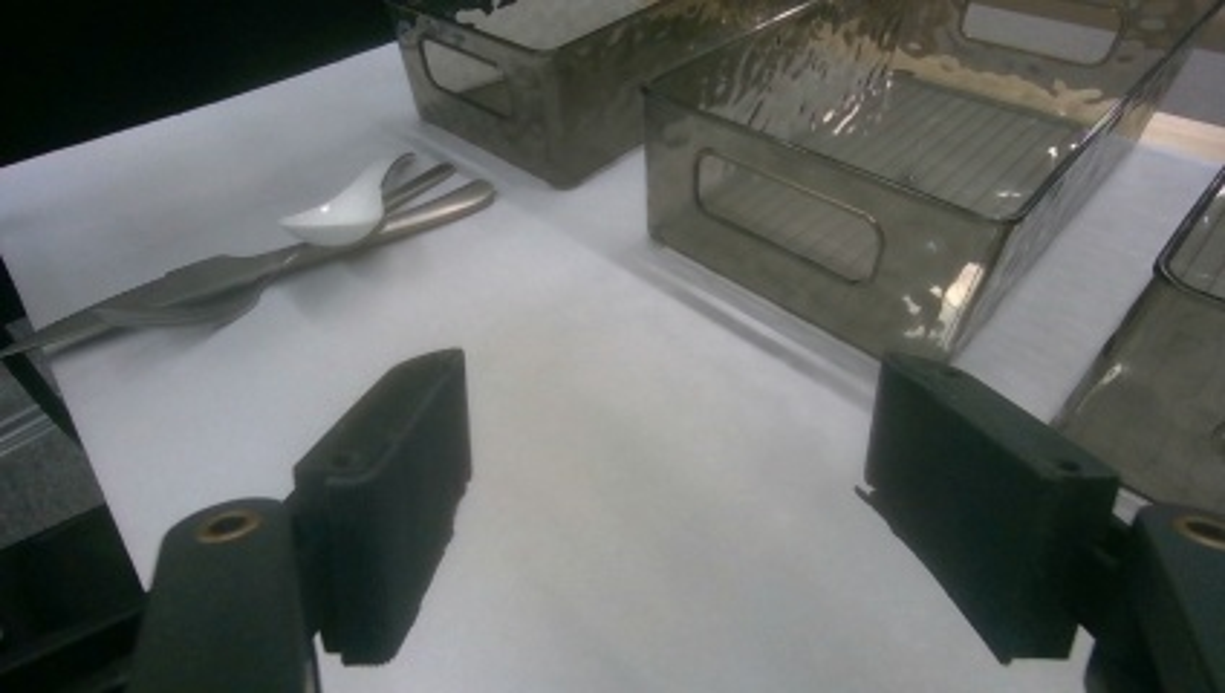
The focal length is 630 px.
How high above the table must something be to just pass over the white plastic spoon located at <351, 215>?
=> Approx. 2.7 cm
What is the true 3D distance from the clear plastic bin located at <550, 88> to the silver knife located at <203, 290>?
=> Approx. 19.1 cm
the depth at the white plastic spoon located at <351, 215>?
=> Approx. 30.5 cm
